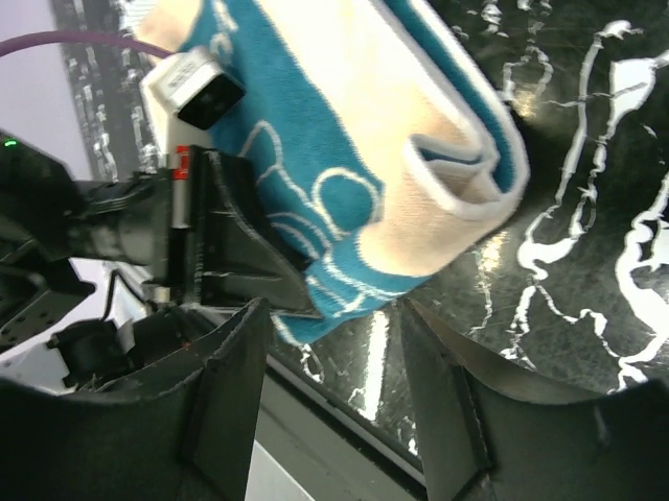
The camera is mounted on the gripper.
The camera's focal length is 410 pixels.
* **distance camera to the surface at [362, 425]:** 13.1 inches
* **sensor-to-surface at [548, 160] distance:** 6.8 inches
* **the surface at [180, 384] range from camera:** 2.9 inches
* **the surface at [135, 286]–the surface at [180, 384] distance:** 24.3 inches
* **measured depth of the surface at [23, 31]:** 21.9 inches
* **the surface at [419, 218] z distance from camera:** 6.4 inches
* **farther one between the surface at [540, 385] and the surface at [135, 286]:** the surface at [135, 286]
